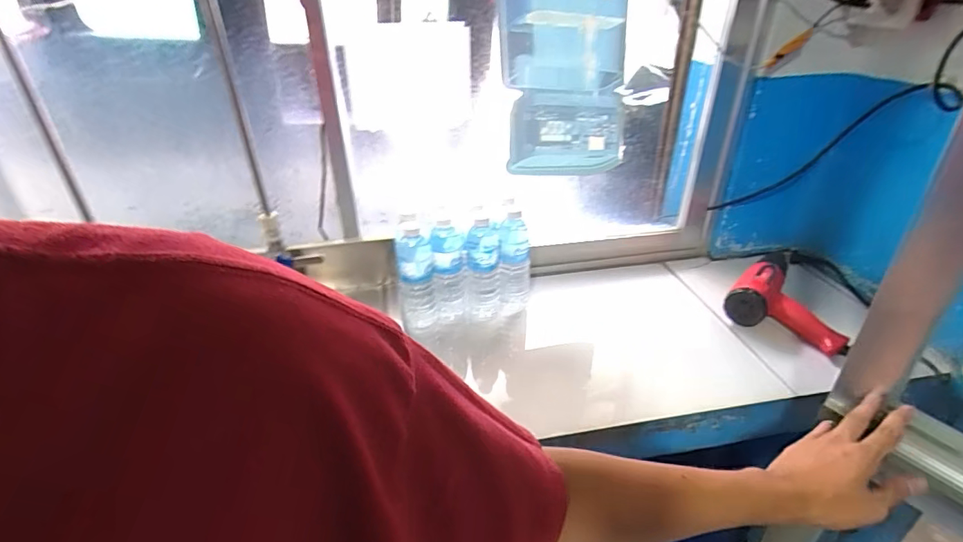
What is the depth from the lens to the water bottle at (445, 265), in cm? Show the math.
Edges: (445, 218), (453, 323)
Actual size parallel to the image plane ~ 19.2 cm
Apparent size = sqrt((453 - 445)**2 + (323 - 218)**2) = 105 px
Focal length ~ 480 px
Distance from the camera = focal length * actual size / apparent size = 480 * 19.2 / 105 = 87.8 cm
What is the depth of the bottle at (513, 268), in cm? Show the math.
Edges: (515, 208), (514, 315)
Actual size parallel to the image plane ~ 19.9 cm
Apparent size = sqrt((515 - 514)**2 + (315 - 208)**2) = 107 px
Distance from the camera = focal length * actual size / apparent size = 480 * 19.9 / 107 = 89.3 cm
